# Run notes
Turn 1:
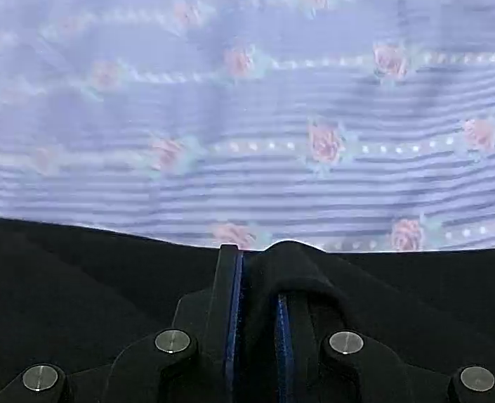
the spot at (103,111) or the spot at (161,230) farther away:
the spot at (103,111)
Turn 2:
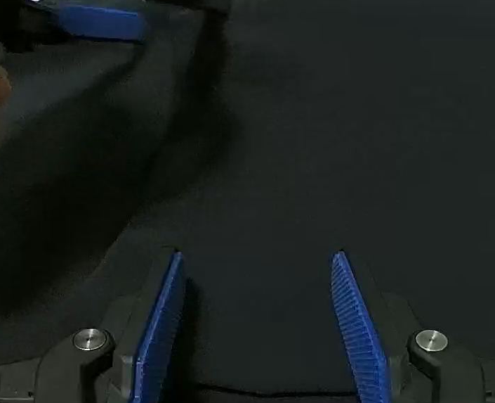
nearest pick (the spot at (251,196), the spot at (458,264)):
the spot at (458,264)
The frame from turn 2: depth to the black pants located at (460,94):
12.5cm
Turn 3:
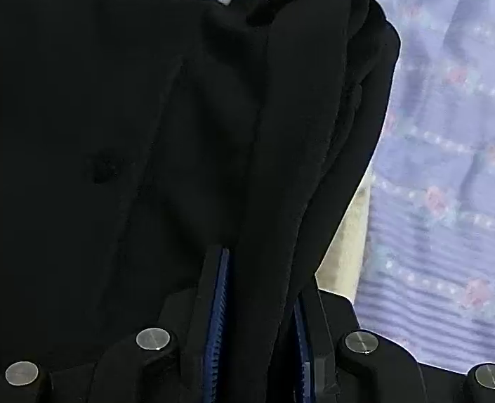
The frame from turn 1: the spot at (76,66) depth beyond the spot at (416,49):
3.8cm
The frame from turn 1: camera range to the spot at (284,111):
19.8cm
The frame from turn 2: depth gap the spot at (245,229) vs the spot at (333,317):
2.4cm
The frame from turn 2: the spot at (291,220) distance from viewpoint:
12.6cm
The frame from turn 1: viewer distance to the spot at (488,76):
18.4cm
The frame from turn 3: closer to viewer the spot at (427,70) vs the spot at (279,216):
the spot at (279,216)
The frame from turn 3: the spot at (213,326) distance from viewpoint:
8.7cm
